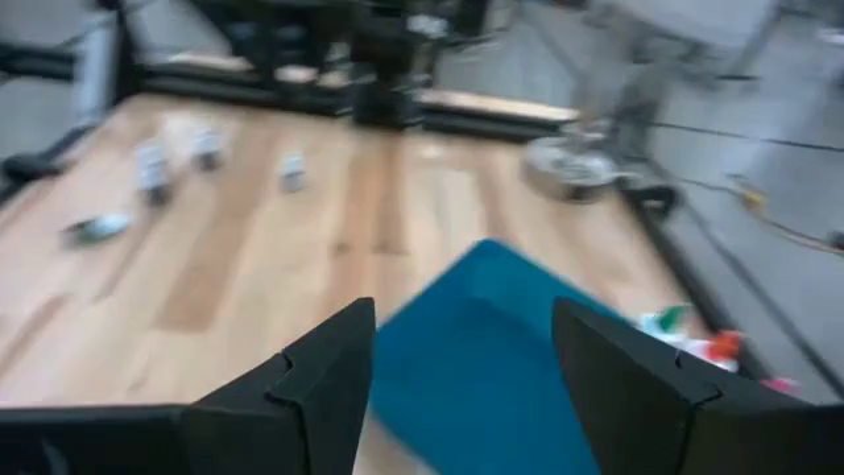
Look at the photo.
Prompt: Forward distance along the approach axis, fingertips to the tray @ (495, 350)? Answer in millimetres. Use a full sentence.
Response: Along where the gripper points, the separation between its tips and the tray @ (495, 350) is 233 mm.

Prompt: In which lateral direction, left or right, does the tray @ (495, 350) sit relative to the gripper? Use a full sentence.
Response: In the photo, the tray @ (495, 350) is found to the right of the gripper.

